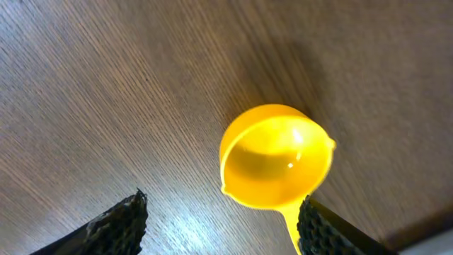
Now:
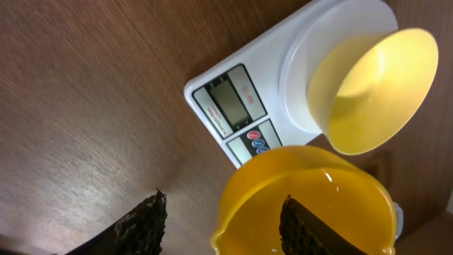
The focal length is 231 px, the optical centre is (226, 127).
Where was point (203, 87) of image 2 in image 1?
out of view
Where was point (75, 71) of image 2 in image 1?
out of view
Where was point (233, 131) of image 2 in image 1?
out of view
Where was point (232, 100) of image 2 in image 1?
out of view
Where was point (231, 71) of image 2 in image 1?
out of view
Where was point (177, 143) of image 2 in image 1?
out of view
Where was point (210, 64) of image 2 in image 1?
out of view
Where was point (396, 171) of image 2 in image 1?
out of view
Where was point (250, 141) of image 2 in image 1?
out of view
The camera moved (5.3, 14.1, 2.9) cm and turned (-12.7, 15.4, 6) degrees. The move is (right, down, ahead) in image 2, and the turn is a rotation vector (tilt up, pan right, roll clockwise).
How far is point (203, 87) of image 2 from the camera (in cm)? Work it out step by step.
In image 1: out of view, so can't triangulate
Depth by eye ≈ 21.1 cm
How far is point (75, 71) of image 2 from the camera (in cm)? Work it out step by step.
In image 1: out of view, so can't triangulate
Depth by eye ≈ 18.3 cm
